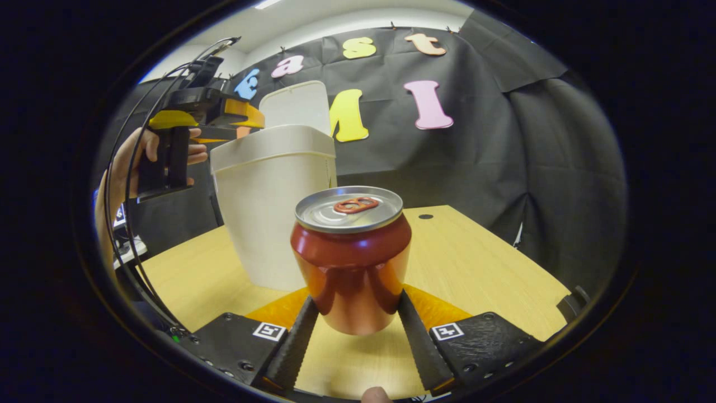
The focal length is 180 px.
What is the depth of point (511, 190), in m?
0.580
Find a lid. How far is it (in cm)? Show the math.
Location: (371, 205)
Edge pixels: (296, 209), (401, 209)
Size in pixels = 401 − 296 = 105 px
Real size ≈ 5.3 cm
Depth = focal length × real size / size in pixels = 180 × 5.3 / 105 = 9.1 cm
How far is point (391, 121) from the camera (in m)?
0.656
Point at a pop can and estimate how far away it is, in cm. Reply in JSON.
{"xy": [351, 234], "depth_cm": 7.2}
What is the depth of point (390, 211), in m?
0.081
